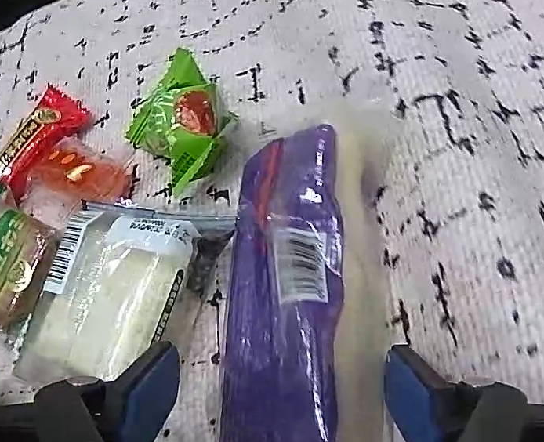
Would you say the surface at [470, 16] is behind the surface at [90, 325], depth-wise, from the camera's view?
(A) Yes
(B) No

A

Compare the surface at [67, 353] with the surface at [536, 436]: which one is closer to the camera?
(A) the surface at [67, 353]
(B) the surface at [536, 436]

B

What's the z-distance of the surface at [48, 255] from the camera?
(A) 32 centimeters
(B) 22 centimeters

B

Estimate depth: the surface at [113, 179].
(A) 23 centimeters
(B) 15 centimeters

A

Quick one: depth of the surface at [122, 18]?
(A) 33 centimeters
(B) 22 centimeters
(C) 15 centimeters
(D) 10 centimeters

A

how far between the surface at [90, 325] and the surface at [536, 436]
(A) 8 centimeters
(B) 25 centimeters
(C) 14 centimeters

C

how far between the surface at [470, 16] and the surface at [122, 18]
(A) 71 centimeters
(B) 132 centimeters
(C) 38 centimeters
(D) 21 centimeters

D

